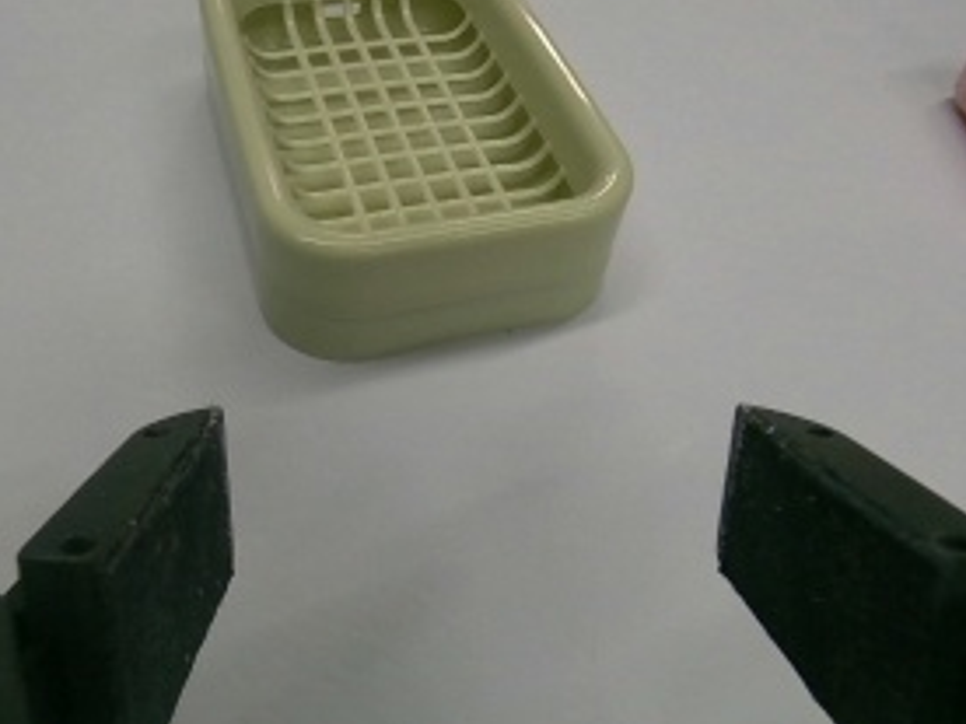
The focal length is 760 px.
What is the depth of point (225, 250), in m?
0.19
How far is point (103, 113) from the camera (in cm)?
21.7
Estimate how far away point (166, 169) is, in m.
0.21
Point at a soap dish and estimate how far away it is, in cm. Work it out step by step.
Pixel: (428, 155)
Opposite edges: (236, 185), (597, 116)
Size in pixels = sqrt((597 - 236)^2 + (185 - 116)^2) = 368 px
Actual size: about 8.6 cm
Depth = focal length * actual size / size in pixels = 760 * 8.6 / 368 = 17.8 cm
